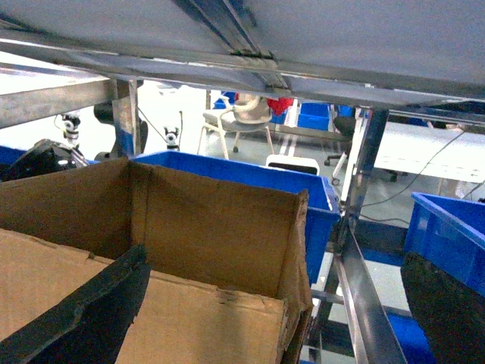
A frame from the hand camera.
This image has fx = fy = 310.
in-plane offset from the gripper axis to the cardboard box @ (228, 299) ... left: 2.1 centimetres, then down: 8.2 centimetres
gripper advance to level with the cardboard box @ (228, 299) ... 5.0 centimetres
